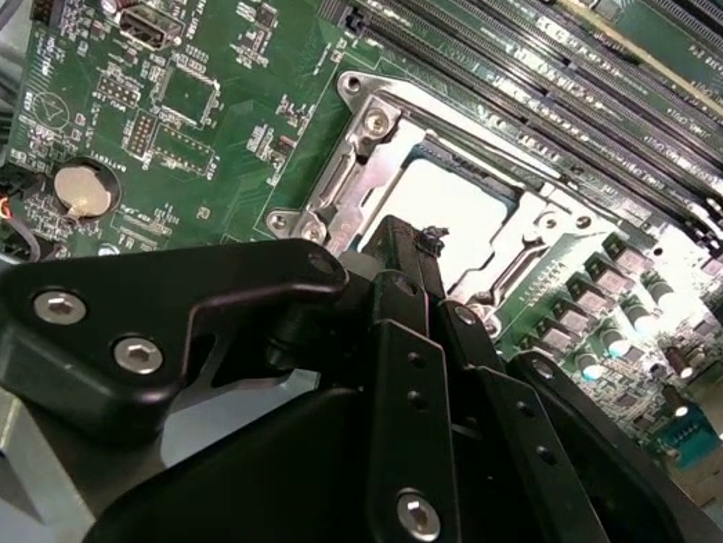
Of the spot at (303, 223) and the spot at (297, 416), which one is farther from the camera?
That would be the spot at (303, 223).
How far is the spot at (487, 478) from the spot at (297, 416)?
It comes to 3.1 centimeters.
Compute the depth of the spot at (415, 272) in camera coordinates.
It's 13.5 centimeters away.
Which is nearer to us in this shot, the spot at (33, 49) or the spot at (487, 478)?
It's the spot at (487, 478).
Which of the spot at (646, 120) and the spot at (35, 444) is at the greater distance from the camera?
I think the spot at (646, 120).
